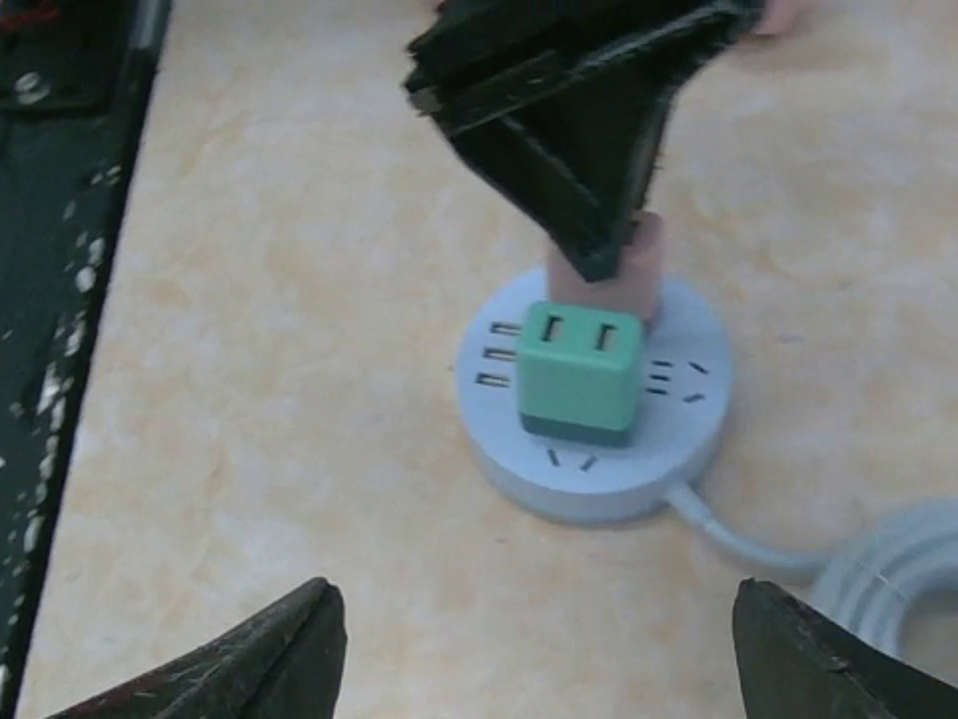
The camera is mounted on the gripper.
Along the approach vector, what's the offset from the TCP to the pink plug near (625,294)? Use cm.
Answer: Counting only the direction the gripper points, the pink plug near (625,294) is ahead of the jaw tips by 17.2 cm.
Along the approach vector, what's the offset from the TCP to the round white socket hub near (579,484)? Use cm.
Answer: Counting only the direction the gripper points, the round white socket hub near (579,484) is ahead of the jaw tips by 12.4 cm.
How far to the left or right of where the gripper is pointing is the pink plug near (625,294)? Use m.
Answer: The lateral move that lines the hand up with the pink plug near (625,294) is 0.026 m right.
